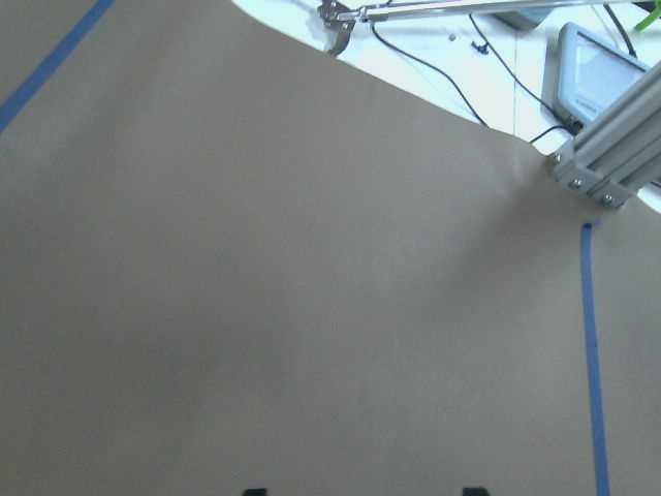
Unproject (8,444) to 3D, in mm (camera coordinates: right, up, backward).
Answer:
(-142, -86, -211)

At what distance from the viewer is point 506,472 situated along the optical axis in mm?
286

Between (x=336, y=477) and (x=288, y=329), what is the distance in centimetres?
8.4

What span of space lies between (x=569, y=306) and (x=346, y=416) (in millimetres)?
209

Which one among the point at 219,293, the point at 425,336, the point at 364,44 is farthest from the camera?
the point at 364,44

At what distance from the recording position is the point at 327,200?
33.9 cm

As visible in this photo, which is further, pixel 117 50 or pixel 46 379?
pixel 117 50

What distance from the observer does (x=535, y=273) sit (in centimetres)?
37.5

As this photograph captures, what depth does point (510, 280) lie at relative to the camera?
14.24 inches

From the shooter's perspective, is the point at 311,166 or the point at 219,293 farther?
the point at 311,166

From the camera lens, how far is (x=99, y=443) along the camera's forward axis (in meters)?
0.223

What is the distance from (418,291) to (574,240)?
172 millimetres

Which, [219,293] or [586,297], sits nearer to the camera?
[219,293]

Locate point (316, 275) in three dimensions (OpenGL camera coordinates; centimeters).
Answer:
(-0.9, -1.6, -30.6)

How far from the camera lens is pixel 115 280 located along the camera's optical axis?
26.1 centimetres

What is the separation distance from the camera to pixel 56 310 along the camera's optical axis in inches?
9.59

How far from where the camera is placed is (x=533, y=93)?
676 mm

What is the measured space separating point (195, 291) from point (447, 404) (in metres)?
0.165

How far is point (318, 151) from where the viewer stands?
358 mm

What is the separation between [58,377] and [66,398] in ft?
0.036

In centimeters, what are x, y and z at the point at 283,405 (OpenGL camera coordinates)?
(-2.6, -8.4, -25.9)

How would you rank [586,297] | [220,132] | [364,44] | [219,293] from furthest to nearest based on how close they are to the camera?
[364,44] > [586,297] > [220,132] > [219,293]

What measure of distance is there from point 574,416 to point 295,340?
0.199m
